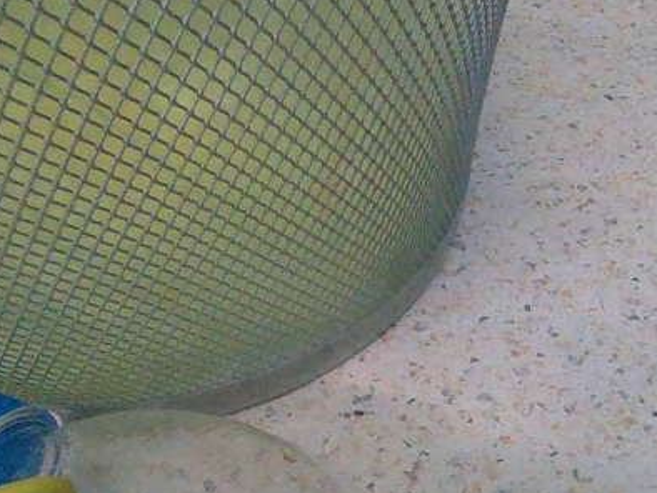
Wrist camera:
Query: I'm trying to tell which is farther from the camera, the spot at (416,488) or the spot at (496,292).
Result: spot at (496,292)
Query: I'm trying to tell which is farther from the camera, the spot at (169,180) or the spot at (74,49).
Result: spot at (169,180)
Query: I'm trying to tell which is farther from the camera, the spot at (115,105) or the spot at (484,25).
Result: spot at (484,25)
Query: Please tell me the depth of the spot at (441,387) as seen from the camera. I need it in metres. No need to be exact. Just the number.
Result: 0.18
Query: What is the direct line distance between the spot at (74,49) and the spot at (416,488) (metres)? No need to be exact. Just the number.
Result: 0.13
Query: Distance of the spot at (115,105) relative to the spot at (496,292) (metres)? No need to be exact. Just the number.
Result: 0.14
